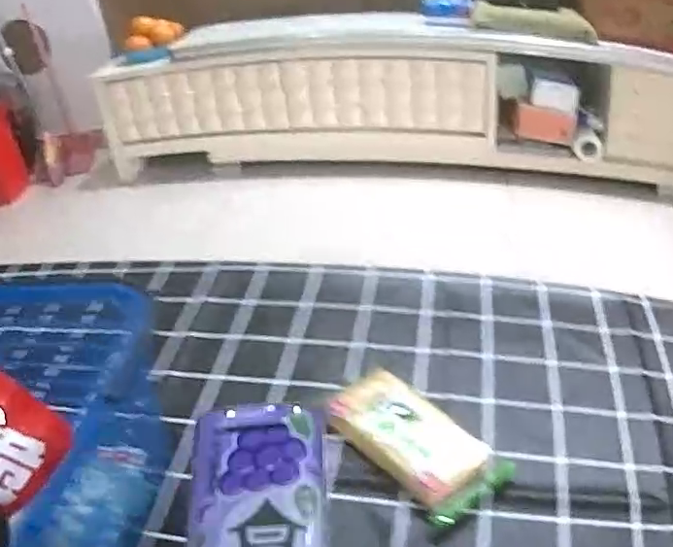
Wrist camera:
Is pixel column 546, row 359 located more distant from the camera compared to pixel column 332, row 273? Return a boolean.
false

Depth-wise, pixel column 87, row 114 or pixel column 390, row 98: which comes first?
pixel column 390, row 98

Am I right that pixel column 475, row 374 is closer to the camera than pixel column 359, row 9, or not? Return a boolean.
true

